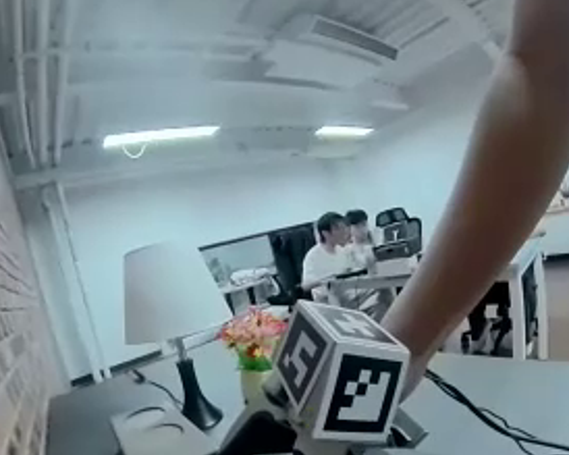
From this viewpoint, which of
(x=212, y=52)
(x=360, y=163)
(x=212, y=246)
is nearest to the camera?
(x=212, y=52)

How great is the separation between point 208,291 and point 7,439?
0.408 meters

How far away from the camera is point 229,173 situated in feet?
16.279

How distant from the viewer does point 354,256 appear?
213.3 cm

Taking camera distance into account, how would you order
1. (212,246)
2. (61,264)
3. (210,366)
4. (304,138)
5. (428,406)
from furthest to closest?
1. (304,138)
2. (212,246)
3. (61,264)
4. (210,366)
5. (428,406)

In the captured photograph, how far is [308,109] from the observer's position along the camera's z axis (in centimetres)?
452.2

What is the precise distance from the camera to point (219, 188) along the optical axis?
189.52 inches

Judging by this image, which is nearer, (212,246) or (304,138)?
(212,246)

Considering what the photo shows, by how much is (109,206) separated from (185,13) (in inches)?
100.53

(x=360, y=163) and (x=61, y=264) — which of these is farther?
(x=360, y=163)

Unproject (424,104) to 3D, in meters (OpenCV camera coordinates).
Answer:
(2.258, -1.933, 5.179)

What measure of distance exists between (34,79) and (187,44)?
126.2 cm

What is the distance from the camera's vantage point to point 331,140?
5.745 m

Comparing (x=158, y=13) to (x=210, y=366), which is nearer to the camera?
(x=210, y=366)

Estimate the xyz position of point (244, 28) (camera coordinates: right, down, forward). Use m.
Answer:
(-0.238, -1.750, 2.667)

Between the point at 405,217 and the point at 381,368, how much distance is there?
3.253 meters

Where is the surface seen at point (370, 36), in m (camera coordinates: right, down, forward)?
(0.928, -1.854, 3.123)

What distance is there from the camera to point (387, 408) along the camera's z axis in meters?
0.200

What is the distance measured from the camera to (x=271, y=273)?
3737 mm

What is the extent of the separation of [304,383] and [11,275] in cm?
108.9

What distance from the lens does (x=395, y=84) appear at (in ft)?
15.783

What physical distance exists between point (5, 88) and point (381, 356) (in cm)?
275.9

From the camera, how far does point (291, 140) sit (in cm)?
522.3
